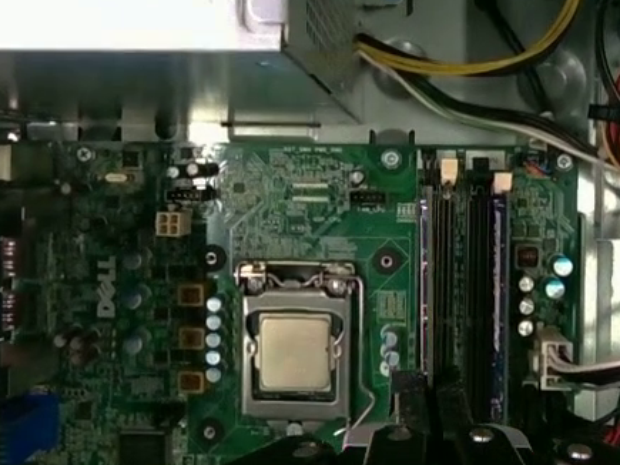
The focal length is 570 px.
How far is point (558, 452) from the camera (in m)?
0.102
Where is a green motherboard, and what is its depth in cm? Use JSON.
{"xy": [237, 294], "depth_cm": 23.9}
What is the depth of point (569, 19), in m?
0.202
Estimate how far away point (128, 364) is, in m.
0.241
